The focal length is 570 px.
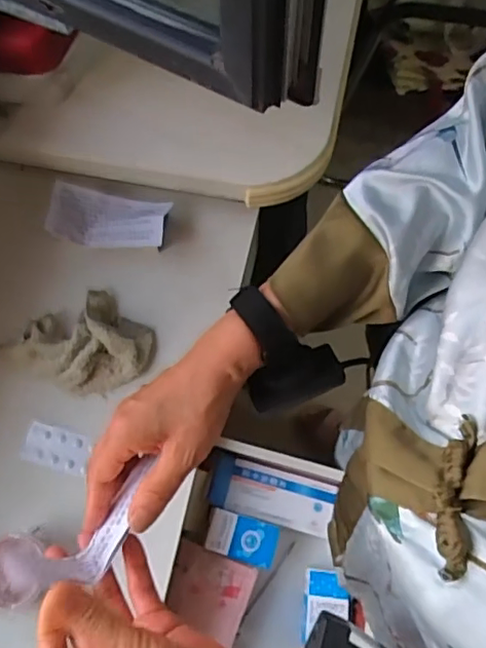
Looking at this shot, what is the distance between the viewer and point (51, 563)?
0.39 metres

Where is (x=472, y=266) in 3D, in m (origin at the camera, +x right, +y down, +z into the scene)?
(0.126, -0.032, 0.314)

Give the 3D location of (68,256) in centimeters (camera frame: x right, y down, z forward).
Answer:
(-22.3, -8.7, 72.4)

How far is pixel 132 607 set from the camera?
1.282ft

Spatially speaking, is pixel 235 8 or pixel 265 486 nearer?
pixel 235 8

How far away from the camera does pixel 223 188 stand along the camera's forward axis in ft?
2.29

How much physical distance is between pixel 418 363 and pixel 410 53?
1008mm

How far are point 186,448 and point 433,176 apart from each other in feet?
0.78

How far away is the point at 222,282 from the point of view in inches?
28.19

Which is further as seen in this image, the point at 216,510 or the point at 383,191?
the point at 216,510

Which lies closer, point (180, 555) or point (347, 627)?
point (347, 627)

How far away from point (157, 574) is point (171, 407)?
1.200ft

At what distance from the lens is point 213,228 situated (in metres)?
0.74

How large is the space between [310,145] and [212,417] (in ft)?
4.38

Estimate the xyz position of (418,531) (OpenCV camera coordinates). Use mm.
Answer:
(94, 110, 315)

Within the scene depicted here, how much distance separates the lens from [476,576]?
0.27 metres

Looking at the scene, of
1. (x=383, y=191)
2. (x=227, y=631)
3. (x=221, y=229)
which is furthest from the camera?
(x=221, y=229)

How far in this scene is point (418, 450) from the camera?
0.34m

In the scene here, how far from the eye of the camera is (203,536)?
2.262 feet

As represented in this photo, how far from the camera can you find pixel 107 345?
2.147 ft

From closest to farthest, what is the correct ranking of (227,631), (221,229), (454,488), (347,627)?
(454,488), (347,627), (227,631), (221,229)

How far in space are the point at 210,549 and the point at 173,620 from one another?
0.29 m

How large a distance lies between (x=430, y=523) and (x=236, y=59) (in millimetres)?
369
